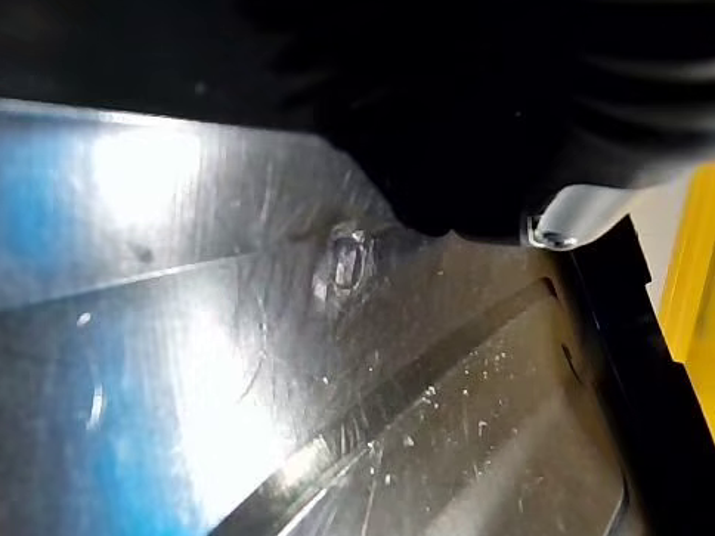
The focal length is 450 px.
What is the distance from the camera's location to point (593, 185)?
0.085m

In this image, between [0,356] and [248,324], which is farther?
[248,324]

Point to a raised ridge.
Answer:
[343, 434]

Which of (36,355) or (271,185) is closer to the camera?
(36,355)

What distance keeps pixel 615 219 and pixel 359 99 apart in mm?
58

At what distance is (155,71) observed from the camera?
3.09 inches

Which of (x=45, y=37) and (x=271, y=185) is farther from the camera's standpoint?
(x=271, y=185)

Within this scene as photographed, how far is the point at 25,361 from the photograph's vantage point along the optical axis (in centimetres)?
6.8

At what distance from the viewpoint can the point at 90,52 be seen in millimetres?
69

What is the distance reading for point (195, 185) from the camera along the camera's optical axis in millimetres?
90

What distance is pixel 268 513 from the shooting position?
3.64 inches

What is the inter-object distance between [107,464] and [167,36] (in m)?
0.075

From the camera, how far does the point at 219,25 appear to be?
7.8cm

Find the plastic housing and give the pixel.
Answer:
[284, 421]

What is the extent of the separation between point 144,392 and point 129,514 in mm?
22

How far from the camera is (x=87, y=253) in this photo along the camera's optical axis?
0.077 meters

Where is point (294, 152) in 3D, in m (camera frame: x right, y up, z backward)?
(-0.016, 0.028, -0.108)

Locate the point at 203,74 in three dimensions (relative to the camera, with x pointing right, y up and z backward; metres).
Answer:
(-0.029, 0.036, -0.084)
